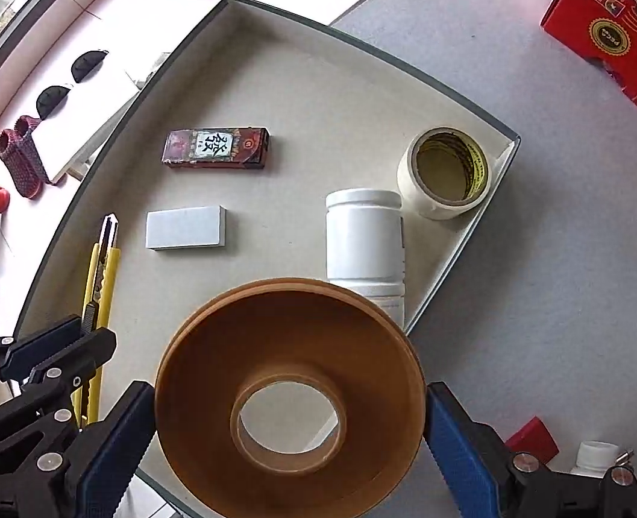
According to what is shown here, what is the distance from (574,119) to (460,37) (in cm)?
10.0

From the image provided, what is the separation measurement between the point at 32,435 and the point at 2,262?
1.159m

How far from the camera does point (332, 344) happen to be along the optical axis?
105mm

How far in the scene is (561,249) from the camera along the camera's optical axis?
0.202 m

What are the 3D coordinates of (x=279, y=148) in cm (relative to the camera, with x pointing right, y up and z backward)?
(-2.2, 6.6, -21.6)

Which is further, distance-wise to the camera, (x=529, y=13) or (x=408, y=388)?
(x=529, y=13)

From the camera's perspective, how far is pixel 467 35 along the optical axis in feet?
0.723

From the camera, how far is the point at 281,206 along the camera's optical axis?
8.37 inches

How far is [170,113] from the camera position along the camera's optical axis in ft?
0.743

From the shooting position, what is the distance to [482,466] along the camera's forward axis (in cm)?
7.0

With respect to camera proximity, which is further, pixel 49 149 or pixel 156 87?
pixel 49 149

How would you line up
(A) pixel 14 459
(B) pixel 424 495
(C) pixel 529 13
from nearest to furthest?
(A) pixel 14 459 < (B) pixel 424 495 < (C) pixel 529 13

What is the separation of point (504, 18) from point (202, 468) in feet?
1.105

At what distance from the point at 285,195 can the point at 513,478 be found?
0.597 ft

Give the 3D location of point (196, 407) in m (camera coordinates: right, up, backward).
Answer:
(-0.037, -0.045, -0.103)

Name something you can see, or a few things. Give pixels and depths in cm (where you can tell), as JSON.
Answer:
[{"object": "shallow grey-rimmed tray", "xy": [293, 119], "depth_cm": 21.8}, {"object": "small white bottle", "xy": [598, 457]}, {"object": "dark red patterned box", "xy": [217, 149], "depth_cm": 20.8}, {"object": "grey table", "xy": [556, 209], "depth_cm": 20.5}, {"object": "brown ring-shaped reel", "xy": [289, 409]}, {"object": "small red block", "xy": [533, 438], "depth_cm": 18.4}]

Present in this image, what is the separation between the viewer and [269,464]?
0.110 metres

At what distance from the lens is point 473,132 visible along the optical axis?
19.7 centimetres
